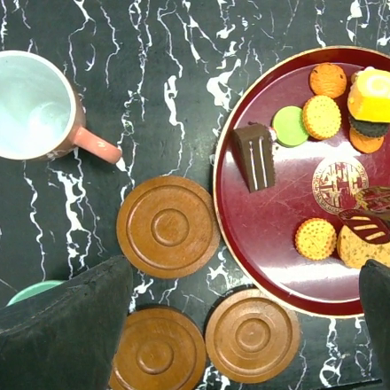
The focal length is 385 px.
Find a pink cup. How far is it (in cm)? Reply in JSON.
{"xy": [18, 104], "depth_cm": 34.6}
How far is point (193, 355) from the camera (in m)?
0.421
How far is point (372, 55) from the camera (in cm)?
42.1
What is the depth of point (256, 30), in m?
0.422
